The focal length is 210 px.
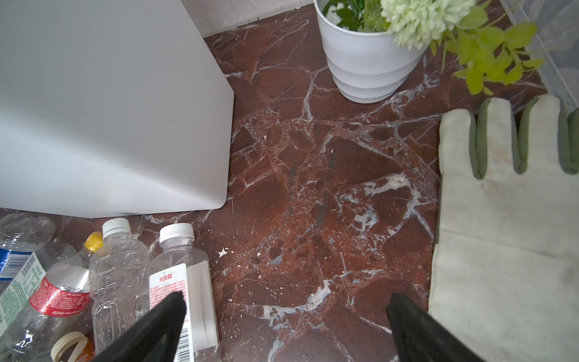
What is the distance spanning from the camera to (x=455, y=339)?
0.218ft

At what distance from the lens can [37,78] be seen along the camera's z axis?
10.7cm

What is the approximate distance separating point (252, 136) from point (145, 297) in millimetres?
238

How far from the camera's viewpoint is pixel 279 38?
0.370 m

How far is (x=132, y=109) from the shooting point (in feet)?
0.528

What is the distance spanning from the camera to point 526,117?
0.226 m

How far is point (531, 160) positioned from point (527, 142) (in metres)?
0.019

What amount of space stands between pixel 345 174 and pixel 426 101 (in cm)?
13.7

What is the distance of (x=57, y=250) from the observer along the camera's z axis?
31.8cm

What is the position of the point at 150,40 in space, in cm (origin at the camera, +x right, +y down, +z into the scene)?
(-12.2, -11.6, 18.0)

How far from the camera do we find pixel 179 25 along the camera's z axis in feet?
0.727

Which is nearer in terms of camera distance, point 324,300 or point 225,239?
point 324,300

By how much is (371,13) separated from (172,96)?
200 millimetres

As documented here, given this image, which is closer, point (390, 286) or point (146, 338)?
point (146, 338)

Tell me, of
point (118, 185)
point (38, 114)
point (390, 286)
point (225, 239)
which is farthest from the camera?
point (225, 239)

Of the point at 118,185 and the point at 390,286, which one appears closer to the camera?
the point at 118,185

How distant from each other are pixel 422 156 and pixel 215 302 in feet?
1.004

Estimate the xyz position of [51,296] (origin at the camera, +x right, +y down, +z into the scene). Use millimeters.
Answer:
(-298, 136, 250)

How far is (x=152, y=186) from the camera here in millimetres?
193

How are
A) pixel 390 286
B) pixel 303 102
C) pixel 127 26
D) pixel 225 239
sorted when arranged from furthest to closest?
pixel 303 102 > pixel 225 239 > pixel 390 286 > pixel 127 26

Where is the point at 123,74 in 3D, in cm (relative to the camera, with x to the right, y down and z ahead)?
(-12.5, -7.5, 15.4)

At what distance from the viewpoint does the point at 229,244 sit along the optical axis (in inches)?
10.94

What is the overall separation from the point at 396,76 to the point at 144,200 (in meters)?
0.316
